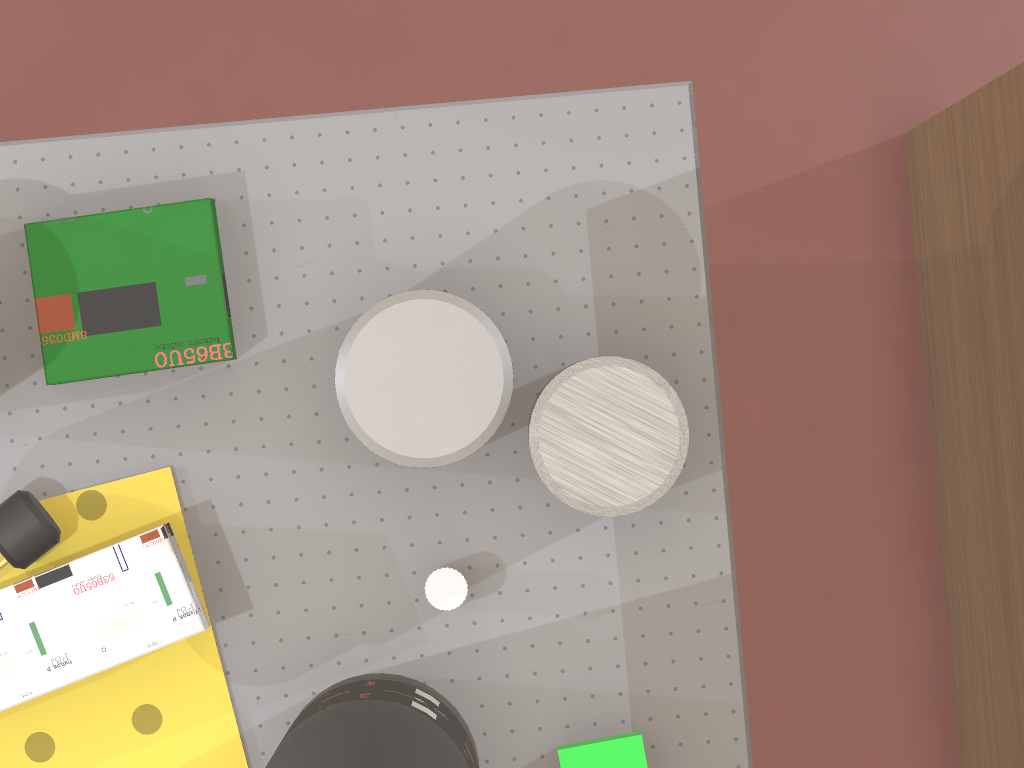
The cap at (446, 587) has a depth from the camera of 1.92 m.
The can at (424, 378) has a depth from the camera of 1.83 m.
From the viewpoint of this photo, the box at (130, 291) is 1.91 m away.
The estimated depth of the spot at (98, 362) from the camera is 1.91 m.
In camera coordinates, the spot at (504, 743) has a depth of 1.94 m.
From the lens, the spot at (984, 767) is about 2.70 m away.
